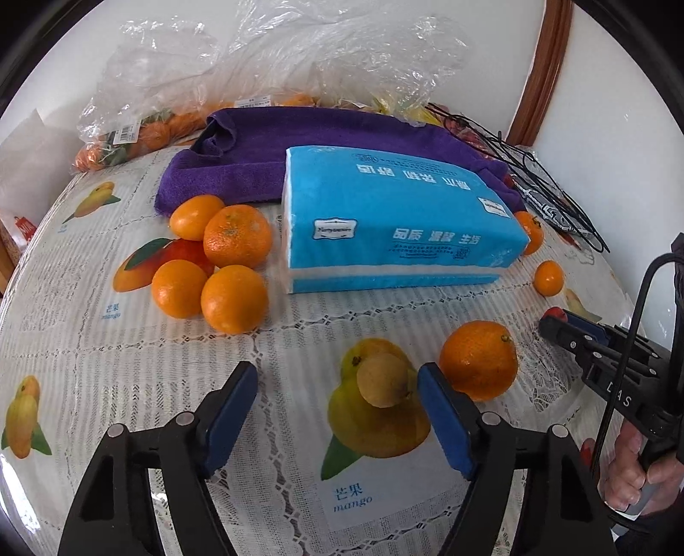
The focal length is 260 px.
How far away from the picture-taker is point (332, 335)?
5.49 inches

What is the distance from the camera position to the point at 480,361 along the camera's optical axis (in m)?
0.104

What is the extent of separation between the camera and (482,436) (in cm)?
6.4

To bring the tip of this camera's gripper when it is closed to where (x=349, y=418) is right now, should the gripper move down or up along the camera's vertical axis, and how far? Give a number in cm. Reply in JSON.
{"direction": "down", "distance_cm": 2.1}

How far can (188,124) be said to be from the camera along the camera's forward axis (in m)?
0.280

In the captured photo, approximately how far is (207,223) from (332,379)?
0.124 m

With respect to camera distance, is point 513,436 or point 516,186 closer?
point 513,436

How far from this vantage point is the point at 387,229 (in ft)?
0.387

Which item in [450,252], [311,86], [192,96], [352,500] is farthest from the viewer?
[311,86]

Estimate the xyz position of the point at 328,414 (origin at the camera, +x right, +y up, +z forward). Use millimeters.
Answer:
(-4, -54, 113)

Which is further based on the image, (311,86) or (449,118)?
(449,118)

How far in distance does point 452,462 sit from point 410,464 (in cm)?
4.0

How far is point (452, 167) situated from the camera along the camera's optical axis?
16.6 centimetres

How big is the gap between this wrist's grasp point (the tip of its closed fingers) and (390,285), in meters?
0.060

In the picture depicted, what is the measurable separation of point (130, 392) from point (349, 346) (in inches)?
4.84

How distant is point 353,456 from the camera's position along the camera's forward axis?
0.100 metres

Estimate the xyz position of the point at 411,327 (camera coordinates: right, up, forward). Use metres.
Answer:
(0.043, -0.018, 0.150)

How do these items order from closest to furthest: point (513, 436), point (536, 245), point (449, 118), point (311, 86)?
point (513, 436) < point (536, 245) < point (311, 86) < point (449, 118)

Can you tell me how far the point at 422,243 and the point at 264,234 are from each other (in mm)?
88

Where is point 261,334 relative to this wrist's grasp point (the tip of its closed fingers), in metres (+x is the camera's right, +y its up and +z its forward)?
(-0.040, 0.015, 0.003)

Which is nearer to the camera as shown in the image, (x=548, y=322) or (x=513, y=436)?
(x=513, y=436)

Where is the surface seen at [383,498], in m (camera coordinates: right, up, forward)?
(0.020, -0.088, 0.089)

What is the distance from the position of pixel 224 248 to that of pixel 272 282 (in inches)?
1.42

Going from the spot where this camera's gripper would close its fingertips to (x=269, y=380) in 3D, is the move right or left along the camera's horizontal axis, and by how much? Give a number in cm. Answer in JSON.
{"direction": "left", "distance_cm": 3.3}

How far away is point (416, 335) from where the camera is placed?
0.482 feet

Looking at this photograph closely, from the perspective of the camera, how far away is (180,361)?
4.55 inches

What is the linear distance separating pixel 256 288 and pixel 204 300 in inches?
1.03
